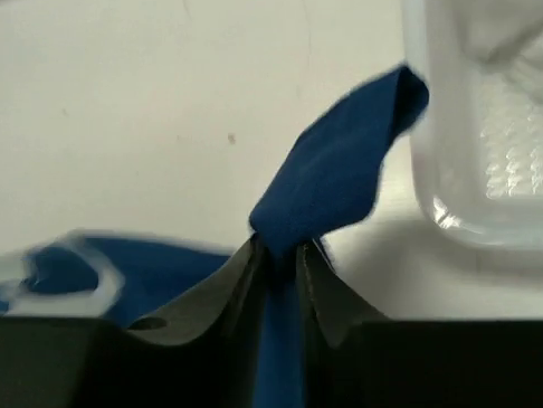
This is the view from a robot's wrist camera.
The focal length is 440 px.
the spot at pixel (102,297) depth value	0.40m
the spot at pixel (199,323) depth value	0.08m
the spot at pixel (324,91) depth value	0.38m
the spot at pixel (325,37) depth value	0.39m
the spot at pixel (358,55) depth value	0.38m
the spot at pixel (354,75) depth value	0.38m
